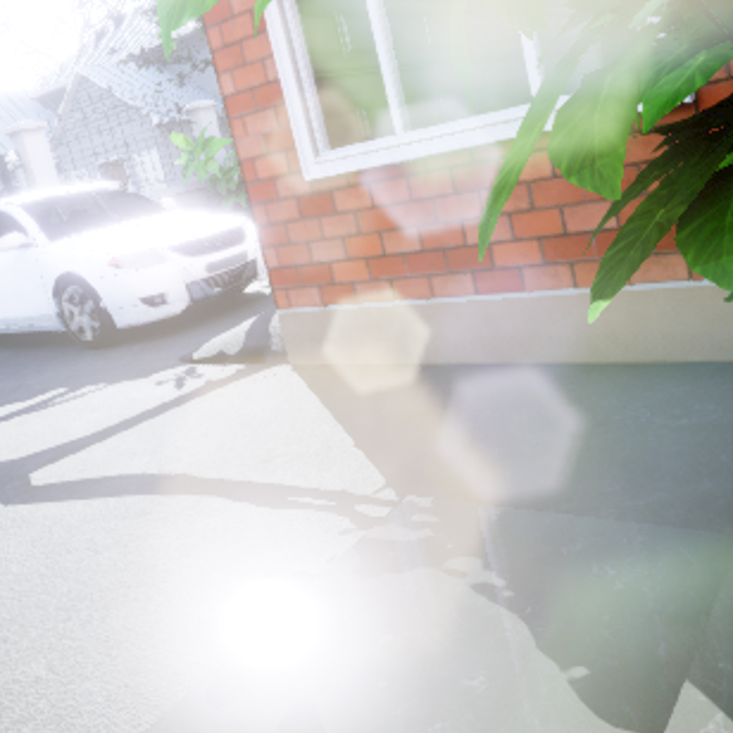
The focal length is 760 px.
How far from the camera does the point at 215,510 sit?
290 centimetres

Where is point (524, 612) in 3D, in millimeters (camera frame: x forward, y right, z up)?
(1651, 332, -499)

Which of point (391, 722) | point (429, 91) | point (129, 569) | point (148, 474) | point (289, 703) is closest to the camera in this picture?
point (391, 722)

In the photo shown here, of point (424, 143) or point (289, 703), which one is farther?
point (424, 143)

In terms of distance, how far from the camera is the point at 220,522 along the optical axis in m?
2.79

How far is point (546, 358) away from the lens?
139 inches

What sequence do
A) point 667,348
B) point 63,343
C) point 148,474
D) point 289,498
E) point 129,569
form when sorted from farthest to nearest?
point 63,343 → point 148,474 → point 667,348 → point 289,498 → point 129,569

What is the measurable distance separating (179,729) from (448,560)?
2.23 feet

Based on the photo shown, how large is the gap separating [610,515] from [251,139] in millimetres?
2889

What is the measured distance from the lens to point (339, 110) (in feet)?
15.4

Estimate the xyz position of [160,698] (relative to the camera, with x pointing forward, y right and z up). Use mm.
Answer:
(1955, -483, -770)

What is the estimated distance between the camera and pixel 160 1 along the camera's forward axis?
0.92 metres

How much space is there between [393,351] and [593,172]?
3.25 m

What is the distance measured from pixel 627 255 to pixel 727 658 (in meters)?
0.59

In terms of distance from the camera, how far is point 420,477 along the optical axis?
8.97ft

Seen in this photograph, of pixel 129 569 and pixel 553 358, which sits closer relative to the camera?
pixel 129 569

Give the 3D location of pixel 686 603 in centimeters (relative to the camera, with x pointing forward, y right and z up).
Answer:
(155, 63, -46)

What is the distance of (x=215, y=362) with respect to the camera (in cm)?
510

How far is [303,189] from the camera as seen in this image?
4038 millimetres

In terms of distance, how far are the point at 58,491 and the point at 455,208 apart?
85.7 inches

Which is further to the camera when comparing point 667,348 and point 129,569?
point 667,348

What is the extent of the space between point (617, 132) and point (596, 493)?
5.61ft

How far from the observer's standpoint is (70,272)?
21.7ft
